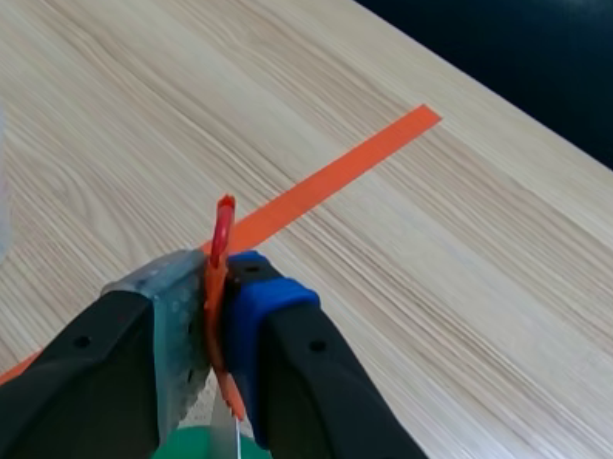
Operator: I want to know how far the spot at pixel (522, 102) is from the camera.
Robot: approximately 50.3 cm
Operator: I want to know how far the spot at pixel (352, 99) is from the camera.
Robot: approximately 44.9 cm
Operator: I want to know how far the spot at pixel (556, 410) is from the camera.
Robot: approximately 31.6 cm
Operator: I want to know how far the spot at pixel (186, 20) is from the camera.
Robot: approximately 47.5 cm
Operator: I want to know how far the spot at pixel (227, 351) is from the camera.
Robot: approximately 11.8 cm
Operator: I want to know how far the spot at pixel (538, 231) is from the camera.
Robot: approximately 39.7 cm
